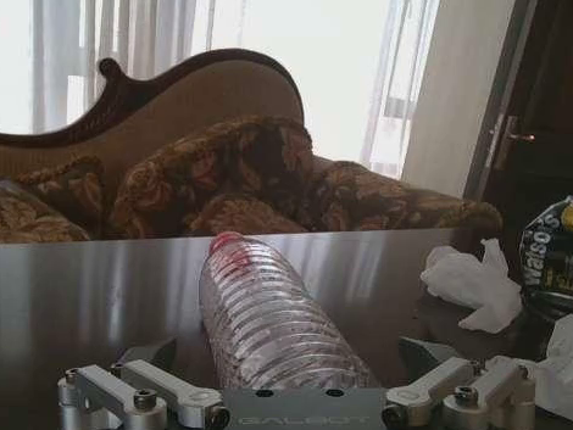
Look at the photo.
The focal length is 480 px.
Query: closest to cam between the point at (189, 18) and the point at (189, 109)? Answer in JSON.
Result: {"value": "point at (189, 109)"}
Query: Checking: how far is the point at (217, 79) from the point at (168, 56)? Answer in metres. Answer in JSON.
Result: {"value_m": 0.64}
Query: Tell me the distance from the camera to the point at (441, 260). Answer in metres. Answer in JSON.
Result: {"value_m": 0.45}
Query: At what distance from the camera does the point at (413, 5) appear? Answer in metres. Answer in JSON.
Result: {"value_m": 2.97}
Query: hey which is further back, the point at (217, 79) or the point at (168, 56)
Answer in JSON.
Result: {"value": "point at (168, 56)"}
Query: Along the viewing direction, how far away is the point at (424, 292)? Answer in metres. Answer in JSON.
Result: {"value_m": 0.46}
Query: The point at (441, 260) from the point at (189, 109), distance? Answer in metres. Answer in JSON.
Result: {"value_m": 1.37}
